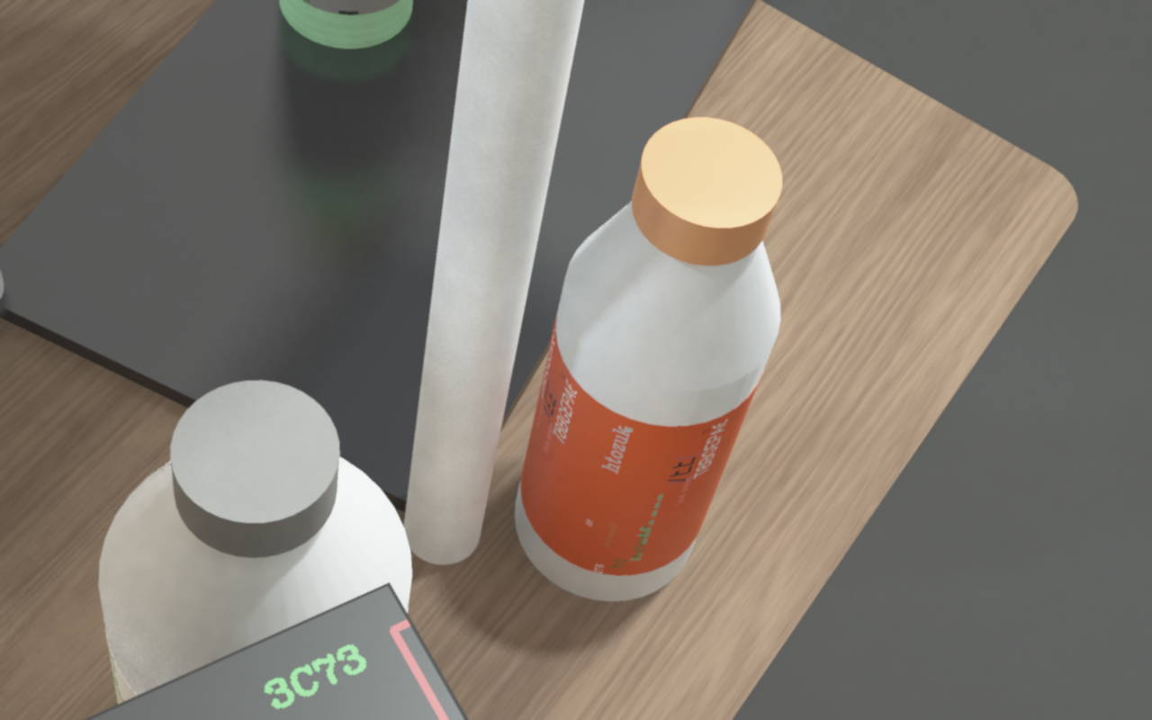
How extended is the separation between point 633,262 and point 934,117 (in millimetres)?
247

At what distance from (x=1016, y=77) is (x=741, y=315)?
0.267m

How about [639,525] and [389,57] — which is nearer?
[639,525]

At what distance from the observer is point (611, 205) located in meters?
0.558

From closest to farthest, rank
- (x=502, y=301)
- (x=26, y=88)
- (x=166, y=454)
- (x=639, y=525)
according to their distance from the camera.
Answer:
(x=502, y=301) < (x=639, y=525) < (x=166, y=454) < (x=26, y=88)

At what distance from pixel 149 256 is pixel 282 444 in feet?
0.697

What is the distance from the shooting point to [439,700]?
26.1cm

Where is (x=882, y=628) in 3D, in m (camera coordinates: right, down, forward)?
(0.084, 0.073, 0.496)

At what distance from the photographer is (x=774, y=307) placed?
41.3 centimetres

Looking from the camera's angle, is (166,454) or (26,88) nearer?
(166,454)

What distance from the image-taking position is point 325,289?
1.725ft

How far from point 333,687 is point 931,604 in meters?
0.277

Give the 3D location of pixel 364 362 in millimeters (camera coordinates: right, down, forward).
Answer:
(-60, 1, 513)

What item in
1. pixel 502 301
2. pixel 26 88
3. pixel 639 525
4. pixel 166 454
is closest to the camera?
pixel 502 301

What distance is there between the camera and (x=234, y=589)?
33.6cm

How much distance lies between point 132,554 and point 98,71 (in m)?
0.262

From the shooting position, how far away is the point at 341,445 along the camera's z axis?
49.7 cm

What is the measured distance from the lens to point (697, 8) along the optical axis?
0.612 metres

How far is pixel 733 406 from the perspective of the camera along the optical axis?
0.419m

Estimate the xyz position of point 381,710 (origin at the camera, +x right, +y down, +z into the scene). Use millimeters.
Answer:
(-28, 50, 259)

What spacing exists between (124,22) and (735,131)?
270mm

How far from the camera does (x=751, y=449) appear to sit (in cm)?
52.2

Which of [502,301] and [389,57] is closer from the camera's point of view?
[502,301]
